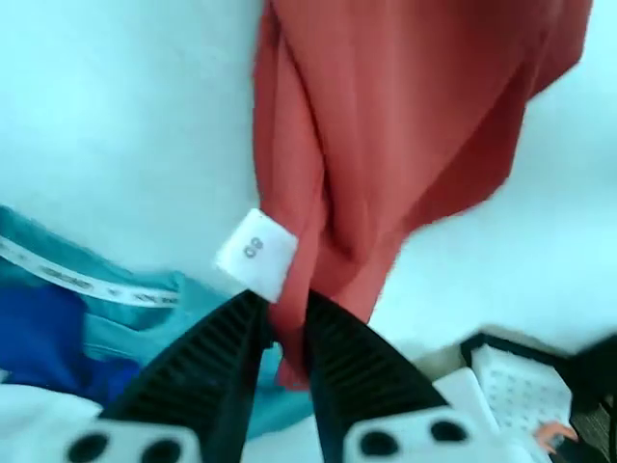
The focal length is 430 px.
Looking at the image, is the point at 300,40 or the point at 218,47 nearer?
the point at 300,40

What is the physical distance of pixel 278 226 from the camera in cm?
13.2

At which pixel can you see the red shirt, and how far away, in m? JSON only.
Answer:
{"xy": [405, 116], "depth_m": 0.182}

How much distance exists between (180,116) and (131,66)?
29 mm

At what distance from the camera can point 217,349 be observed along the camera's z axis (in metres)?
0.101

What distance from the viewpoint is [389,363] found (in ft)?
0.318

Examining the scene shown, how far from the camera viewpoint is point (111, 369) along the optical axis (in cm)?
23.9

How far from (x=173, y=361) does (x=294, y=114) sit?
87 mm

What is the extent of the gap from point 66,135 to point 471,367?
24.8cm

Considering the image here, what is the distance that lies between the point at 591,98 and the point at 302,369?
17.9cm

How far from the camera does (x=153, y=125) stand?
8.01 inches

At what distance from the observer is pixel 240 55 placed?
192 millimetres

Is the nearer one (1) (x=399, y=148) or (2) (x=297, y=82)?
(2) (x=297, y=82)

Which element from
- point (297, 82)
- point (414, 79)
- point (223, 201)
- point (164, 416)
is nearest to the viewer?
point (164, 416)

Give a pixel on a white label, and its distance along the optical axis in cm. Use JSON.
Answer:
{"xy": [256, 253], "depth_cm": 12.8}

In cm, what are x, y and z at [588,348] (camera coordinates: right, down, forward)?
(16.2, 6.8, 25.3)

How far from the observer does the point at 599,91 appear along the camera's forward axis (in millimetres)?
196

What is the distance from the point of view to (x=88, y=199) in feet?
0.713

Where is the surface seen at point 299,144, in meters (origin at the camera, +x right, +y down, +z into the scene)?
(-0.003, -0.029, 0.143)
